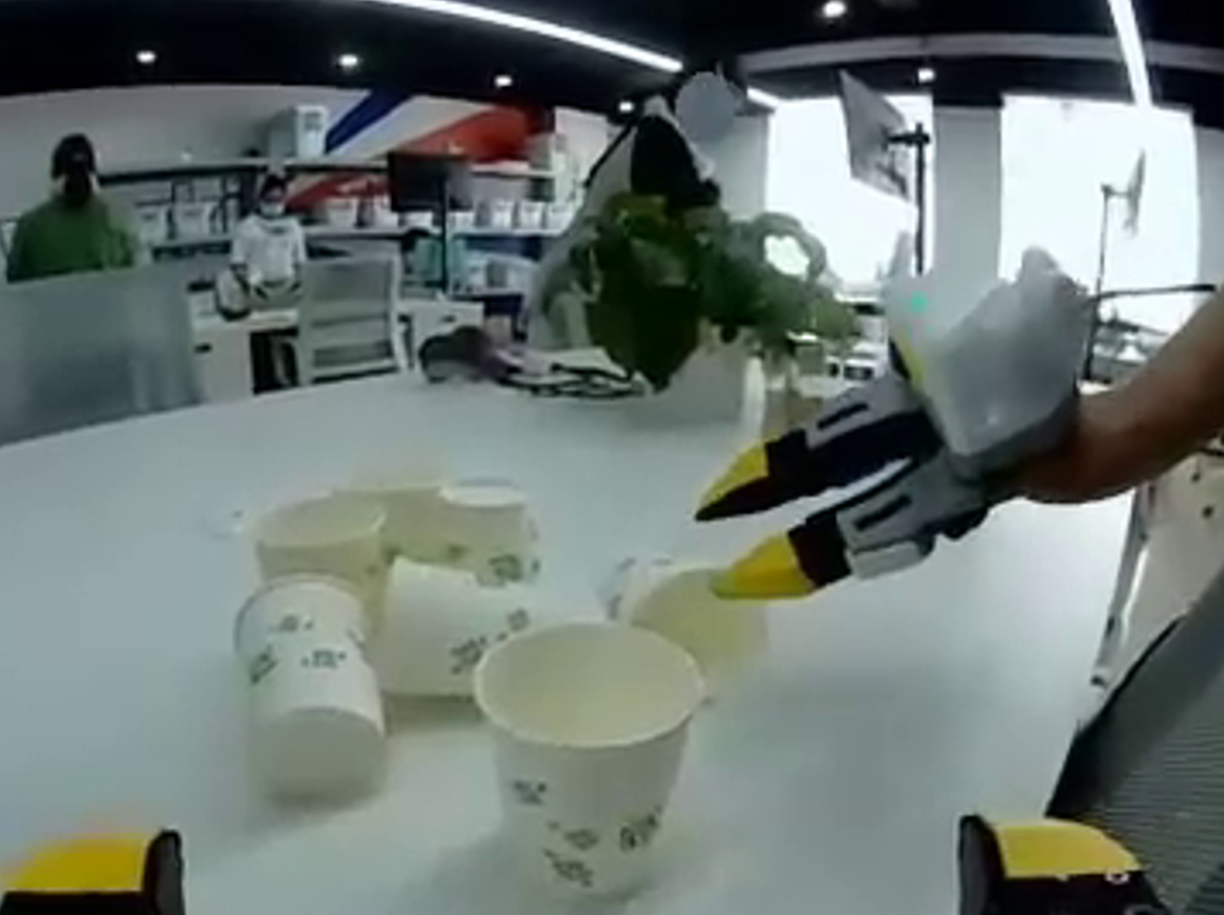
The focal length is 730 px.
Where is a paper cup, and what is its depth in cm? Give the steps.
Pixel: (444, 618)
Edges: (444, 693), (472, 580)
Apparent size = sqrt((472 - 444)**2 + (693 - 580)**2) = 116 px
True size ~ 5.4 cm
Depth = focal length * true size / apparent size = 730 * 5.4 / 116 = 34.0 cm
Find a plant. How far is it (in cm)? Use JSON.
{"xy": [666, 275], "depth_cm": 82.0}
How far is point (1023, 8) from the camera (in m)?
3.322
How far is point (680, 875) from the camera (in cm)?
24.2
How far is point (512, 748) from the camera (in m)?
0.206
